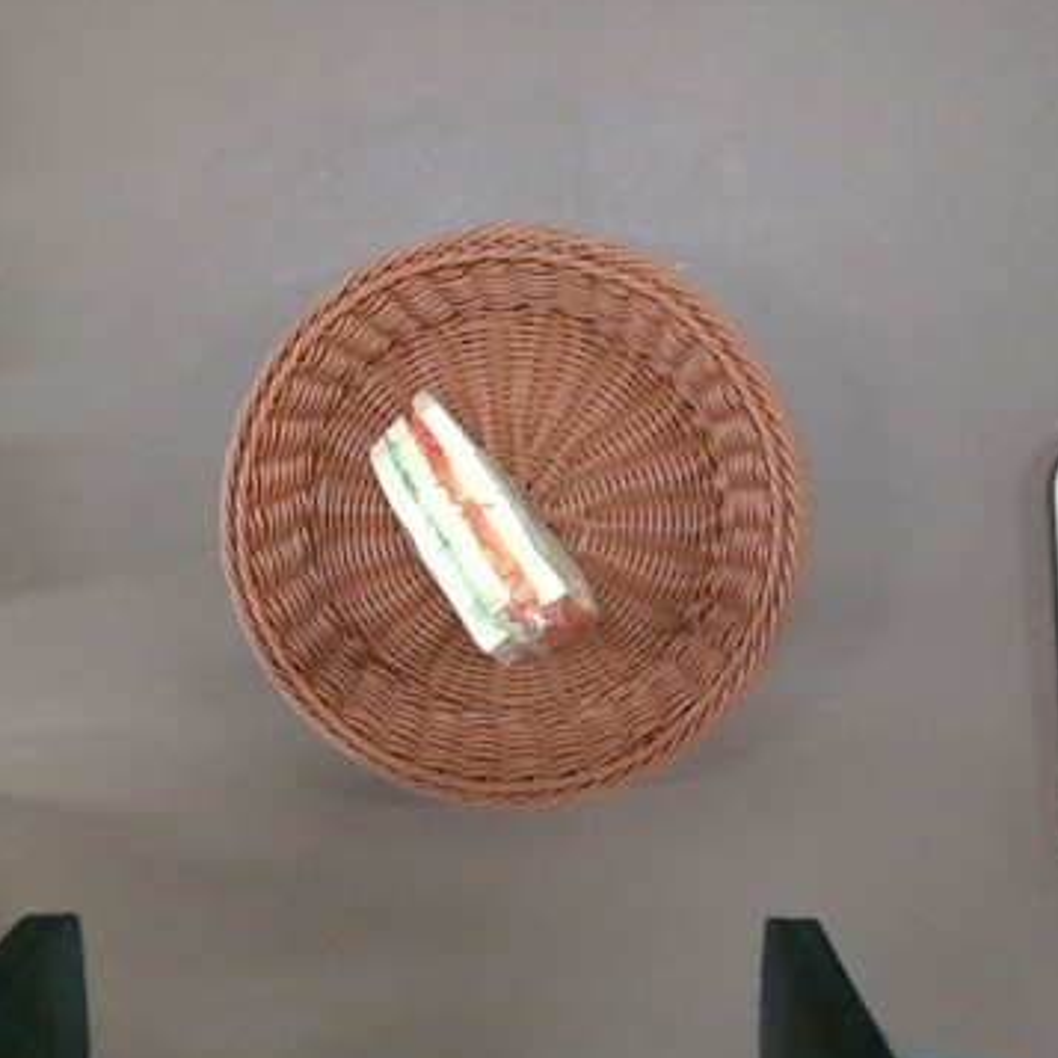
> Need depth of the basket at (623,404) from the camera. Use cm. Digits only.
61
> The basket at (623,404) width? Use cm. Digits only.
29
